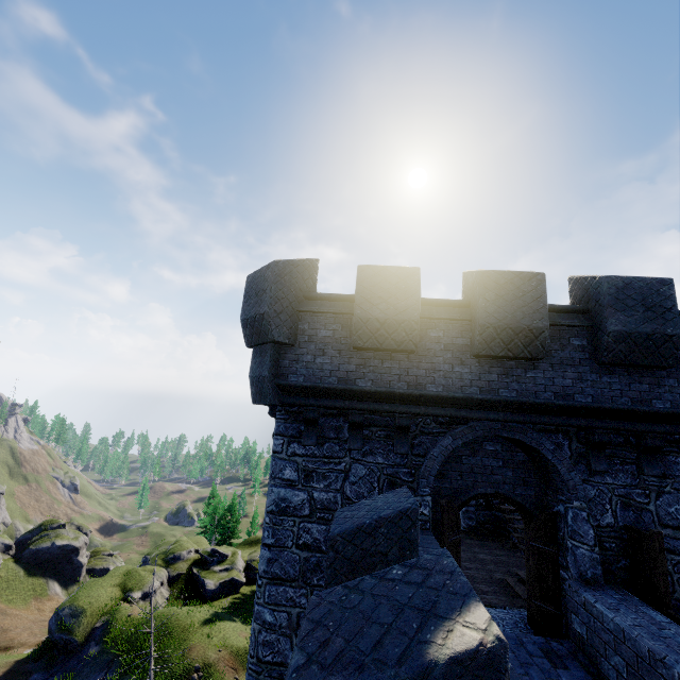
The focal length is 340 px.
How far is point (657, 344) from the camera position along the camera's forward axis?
6695mm

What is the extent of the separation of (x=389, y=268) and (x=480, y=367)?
2.87 m

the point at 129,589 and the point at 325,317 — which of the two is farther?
the point at 129,589

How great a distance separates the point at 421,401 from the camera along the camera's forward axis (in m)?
7.21

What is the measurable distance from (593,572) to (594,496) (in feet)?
4.46

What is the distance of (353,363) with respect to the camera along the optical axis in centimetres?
743

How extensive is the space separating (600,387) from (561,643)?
16.1 feet

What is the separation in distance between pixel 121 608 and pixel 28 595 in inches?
659

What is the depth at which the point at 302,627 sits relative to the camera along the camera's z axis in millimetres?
2623

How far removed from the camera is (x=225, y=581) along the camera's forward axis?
28.7 meters

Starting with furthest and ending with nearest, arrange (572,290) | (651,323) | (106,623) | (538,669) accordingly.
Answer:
(106,623)
(572,290)
(651,323)
(538,669)

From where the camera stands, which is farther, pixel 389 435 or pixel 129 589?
pixel 129 589

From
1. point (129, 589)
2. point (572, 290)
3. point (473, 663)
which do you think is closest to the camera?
point (473, 663)

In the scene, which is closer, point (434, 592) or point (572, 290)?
point (434, 592)

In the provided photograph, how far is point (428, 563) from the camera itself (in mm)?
2904

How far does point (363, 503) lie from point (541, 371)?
4.56 m

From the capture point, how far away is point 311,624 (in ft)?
8.52

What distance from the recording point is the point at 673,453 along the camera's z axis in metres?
7.03

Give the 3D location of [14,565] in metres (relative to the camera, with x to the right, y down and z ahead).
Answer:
(-30.07, 20.85, 31.39)

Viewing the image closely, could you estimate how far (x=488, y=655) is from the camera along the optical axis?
1.80 m

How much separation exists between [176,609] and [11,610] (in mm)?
19222

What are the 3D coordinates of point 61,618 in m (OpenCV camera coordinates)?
(-17.78, 17.78, 21.67)

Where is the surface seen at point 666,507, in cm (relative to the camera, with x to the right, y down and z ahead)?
(655, 335, 682)
